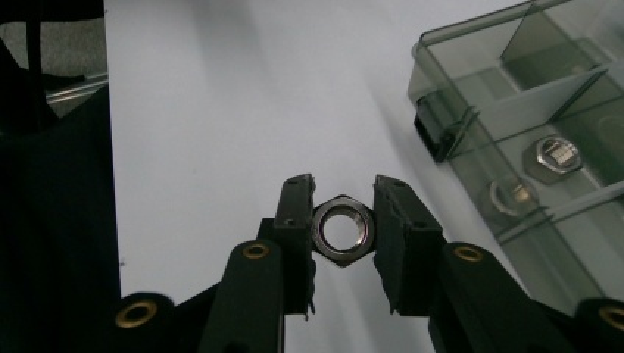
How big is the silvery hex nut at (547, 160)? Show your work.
Physical span ≈ 2.7 cm
Opposite edges: (527, 173), (572, 146)
Span in pixels = √((572 − 527)² + (173 − 146)²) = 52 px
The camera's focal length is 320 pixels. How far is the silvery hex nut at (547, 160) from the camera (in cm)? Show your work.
Distance from the camera = focal length × physical span ÷ span in pixels = 320 × 2.7 ÷ 52 = 16.6 cm
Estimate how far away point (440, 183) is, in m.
0.16
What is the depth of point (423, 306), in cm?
7.3
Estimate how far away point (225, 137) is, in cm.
18.7
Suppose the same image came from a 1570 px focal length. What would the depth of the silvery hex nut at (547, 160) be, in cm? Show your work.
Distance from the camera = focal length × physical span ÷ span in pixels = 1570 × 2.7 ÷ 52 = 81.5 cm
